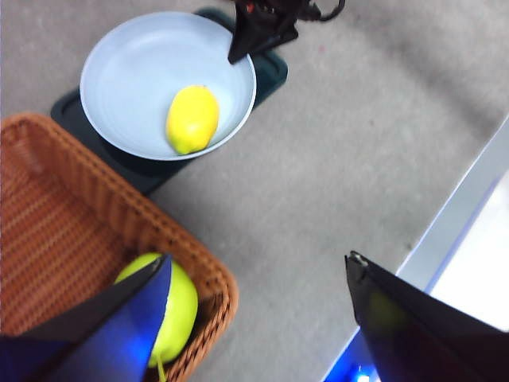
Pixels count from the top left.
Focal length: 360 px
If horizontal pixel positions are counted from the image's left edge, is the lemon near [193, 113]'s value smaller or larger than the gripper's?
smaller
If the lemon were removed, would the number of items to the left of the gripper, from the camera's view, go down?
yes
